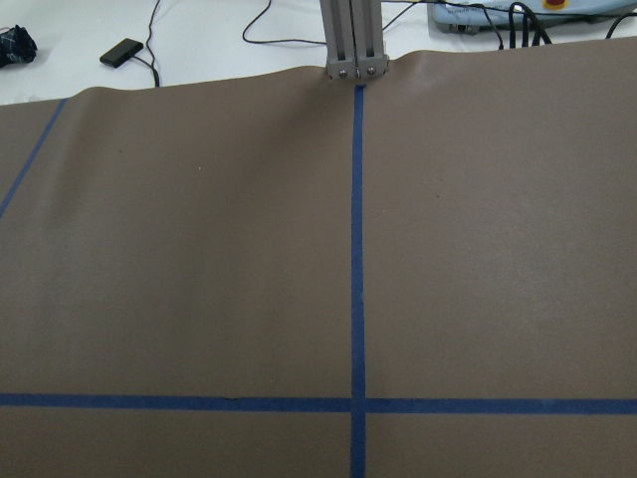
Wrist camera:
> depth from camera for the surface at (x=558, y=81)
(Unit: centimeters) Reply in plain English.
47.8 centimetres or so.
> So how far away from us is the surface at (x=276, y=134) in this picture? (Unit: centimeters) Reply in plain English.
50.3 centimetres from the camera.
> What's the front-to-back distance from the surface at (x=116, y=406) to the surface at (x=448, y=111), relative to the camera? (Unit: centimeters) Reply in plain English.
My estimate is 12.3 centimetres.
> Give me the range from the camera to the surface at (x=453, y=166). (Unit: centimeters) Reply in plain English.
It's 43.5 centimetres away.
> If I'm looking through this camera, how far away is the surface at (x=386, y=183)? (Unit: centimeters) Reply in plain English.
Close to 43.7 centimetres.
> Can you measure the surface at (x=386, y=183) to the surface at (x=116, y=406)? (Unit: centimeters) Reply in plain English.
About 29.8 centimetres, straight-line.
> Depth to the surface at (x=54, y=145), please. (Unit: centimeters) Reply in plain English.
Approximately 56.2 centimetres.
